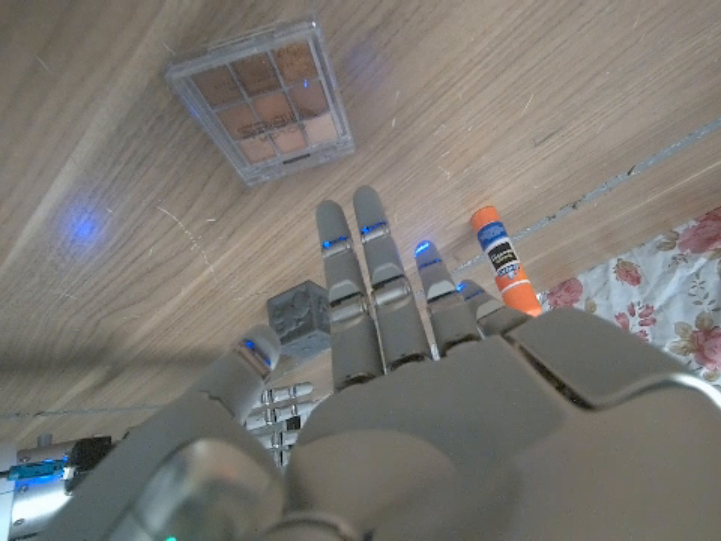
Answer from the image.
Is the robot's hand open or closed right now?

The hand is open, with its fingers extended.

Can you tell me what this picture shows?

A grey robotic hand reaches over a wood-grain surface with a clear-cased palette of brown and tan shades, a dark grey cube and an orange glue stick, next to a floral cloth.

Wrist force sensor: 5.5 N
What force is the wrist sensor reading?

5.5 N

Is point (48, 481) more in the foreground than point (83, 412)? Reply YES or NO.

YES

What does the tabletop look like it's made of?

Wood or wood-look laminate

camera to the orange cap at (521, 298) distance pls
Round it.

Depth: 0.28 m.

